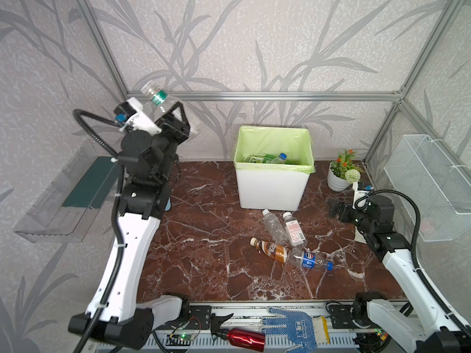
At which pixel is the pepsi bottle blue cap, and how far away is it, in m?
(303, 259), 0.829 m
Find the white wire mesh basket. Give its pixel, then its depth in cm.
(449, 211), 62.0 cm
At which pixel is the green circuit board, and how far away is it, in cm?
(179, 340), 73.0 cm
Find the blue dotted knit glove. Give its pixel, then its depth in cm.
(299, 326), 72.6 cm
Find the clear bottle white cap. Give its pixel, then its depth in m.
(277, 231), 0.959 m
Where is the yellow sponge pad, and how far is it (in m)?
(321, 325), 0.730 m
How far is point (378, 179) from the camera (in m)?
1.197
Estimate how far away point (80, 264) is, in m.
0.736
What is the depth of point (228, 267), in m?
0.865
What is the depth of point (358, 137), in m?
1.184
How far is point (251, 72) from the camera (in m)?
0.916
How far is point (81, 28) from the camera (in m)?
0.741
